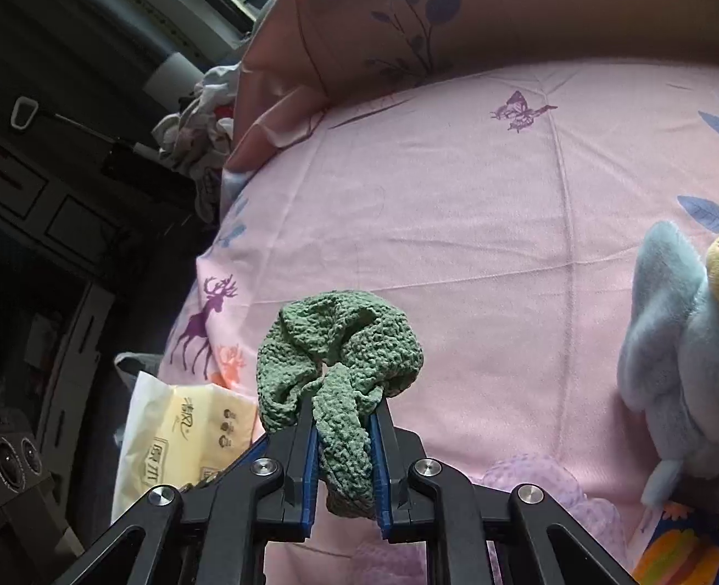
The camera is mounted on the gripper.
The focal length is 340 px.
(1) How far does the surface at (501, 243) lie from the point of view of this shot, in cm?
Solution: That's 18.3 cm.
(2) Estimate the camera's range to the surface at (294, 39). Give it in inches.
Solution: Maybe 14.1 in.
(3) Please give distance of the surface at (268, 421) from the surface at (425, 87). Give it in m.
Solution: About 0.342 m.
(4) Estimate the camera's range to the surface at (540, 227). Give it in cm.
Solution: Approximately 17.2 cm.
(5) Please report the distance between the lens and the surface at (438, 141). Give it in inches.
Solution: I'd estimate 10.0 in.
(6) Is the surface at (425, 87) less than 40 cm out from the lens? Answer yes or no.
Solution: Yes
